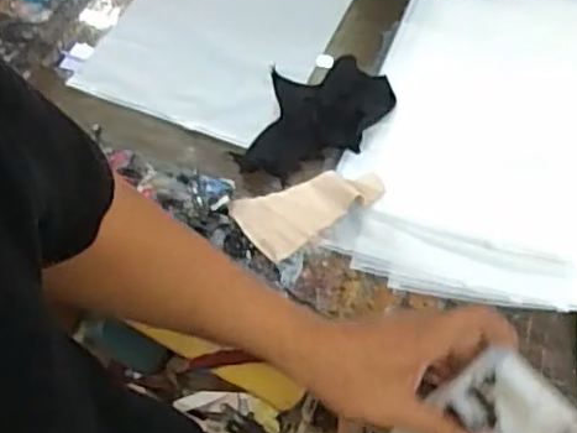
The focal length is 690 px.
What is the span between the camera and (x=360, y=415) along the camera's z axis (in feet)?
1.510

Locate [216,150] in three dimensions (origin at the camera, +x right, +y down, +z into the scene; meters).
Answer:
(-0.081, -0.078, 0.819)

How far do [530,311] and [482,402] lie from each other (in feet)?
0.952

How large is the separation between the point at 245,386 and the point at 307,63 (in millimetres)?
811

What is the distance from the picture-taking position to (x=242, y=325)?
1.490ft

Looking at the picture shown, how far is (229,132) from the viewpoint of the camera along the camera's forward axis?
2.724ft

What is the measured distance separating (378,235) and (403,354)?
316 millimetres

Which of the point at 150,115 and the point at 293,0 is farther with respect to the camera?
the point at 293,0

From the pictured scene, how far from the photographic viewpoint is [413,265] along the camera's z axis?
0.734 meters

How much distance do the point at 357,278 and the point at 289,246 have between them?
8.1cm

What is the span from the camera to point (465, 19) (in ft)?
3.059

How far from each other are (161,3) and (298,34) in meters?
0.201

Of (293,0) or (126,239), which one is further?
(293,0)

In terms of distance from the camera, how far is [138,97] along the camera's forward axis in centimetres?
86.9

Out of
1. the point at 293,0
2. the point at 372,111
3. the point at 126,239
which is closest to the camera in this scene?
the point at 126,239

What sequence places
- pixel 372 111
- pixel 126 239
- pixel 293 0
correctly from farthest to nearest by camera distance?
pixel 293 0
pixel 372 111
pixel 126 239

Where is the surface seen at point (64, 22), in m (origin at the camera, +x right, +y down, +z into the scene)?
(-0.292, -0.256, 0.939)

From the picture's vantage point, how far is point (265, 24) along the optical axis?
94.8 cm

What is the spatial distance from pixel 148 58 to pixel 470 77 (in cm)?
42.1

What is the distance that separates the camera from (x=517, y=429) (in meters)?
0.416

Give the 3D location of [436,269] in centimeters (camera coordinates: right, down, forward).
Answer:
(15.9, 5.5, 72.7)

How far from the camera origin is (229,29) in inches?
37.24
